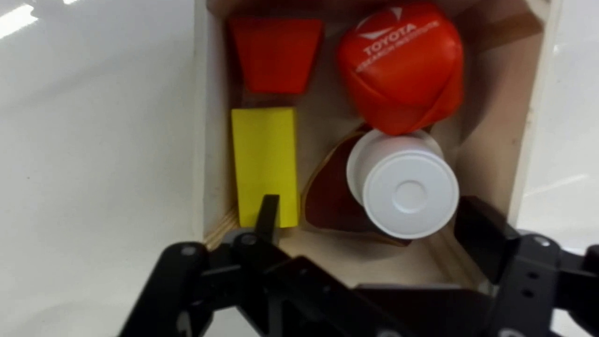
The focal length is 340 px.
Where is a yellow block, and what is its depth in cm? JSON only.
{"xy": [264, 159], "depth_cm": 16.3}
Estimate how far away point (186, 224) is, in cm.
21.5
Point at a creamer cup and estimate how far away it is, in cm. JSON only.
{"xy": [411, 196], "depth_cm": 13.6}
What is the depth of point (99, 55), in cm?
19.8
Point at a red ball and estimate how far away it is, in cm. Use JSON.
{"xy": [402, 66], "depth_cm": 13.4}
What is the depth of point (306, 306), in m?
0.081
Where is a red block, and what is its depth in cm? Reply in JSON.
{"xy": [278, 54], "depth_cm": 14.9}
